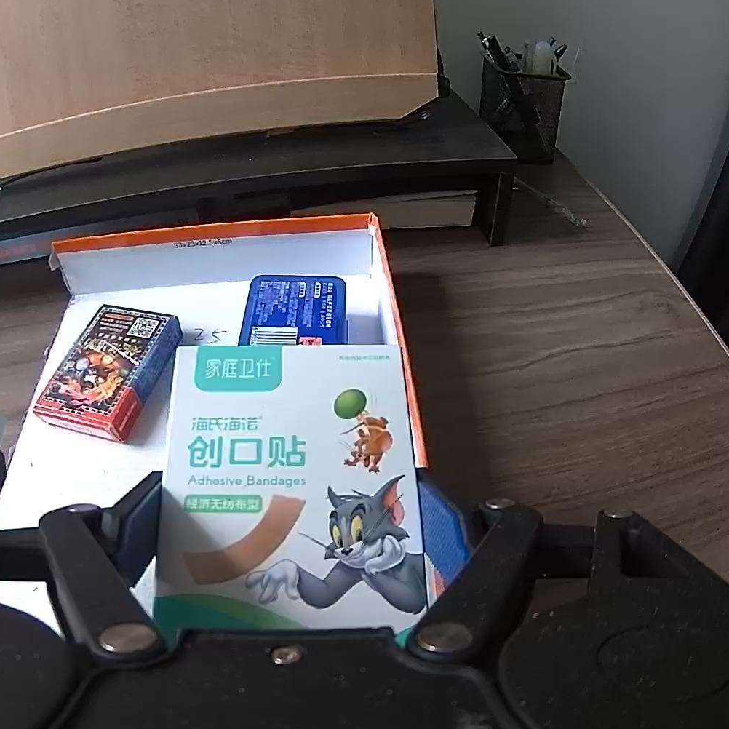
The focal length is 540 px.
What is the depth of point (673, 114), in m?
0.520
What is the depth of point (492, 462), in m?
0.265
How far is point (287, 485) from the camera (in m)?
0.126
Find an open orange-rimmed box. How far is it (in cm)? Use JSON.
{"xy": [367, 299], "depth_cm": 35.5}
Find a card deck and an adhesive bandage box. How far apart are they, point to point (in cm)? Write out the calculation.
Card deck: pixel (109, 372), depth ≈ 30.3 cm
Adhesive bandage box: pixel (291, 474), depth ≈ 12.7 cm
Offset across the image ≈ 10.5 cm
Depth offset = 30.3 - 12.7 = 17.6 cm
Distance = sqrt(offset across the image^2 + depth offset^2) = sqrt(10.5^2 + 17.6^2) = 20.5 cm
